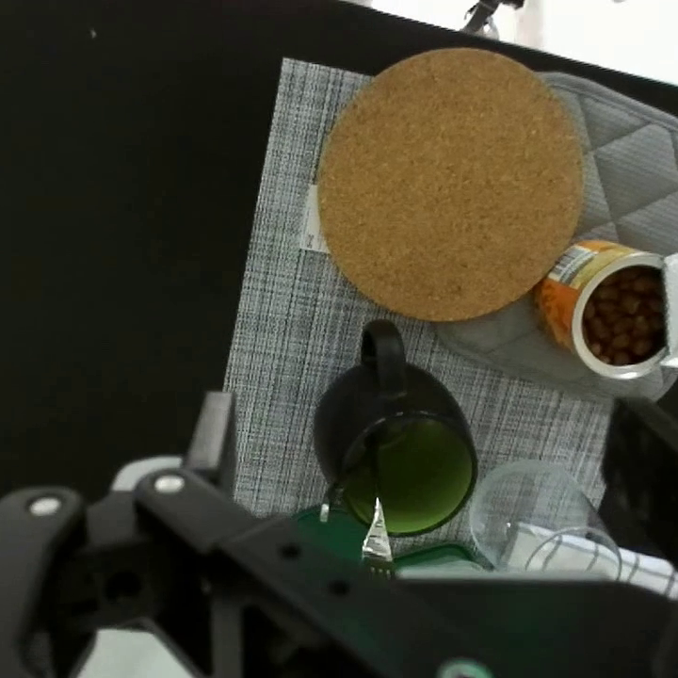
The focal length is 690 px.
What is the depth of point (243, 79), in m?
0.446
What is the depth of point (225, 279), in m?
0.486
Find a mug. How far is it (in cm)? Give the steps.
Location: (389, 427)
Opposite edges: (337, 379), (450, 517)
Span in pixels = √((450 - 337)² + (517 - 379)²) = 178 px
Real span ≈ 11.7 cm
Distance = focal length × real span / span in pixels = 690 × 11.7 / 178 = 45.4 cm
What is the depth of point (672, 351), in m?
0.450
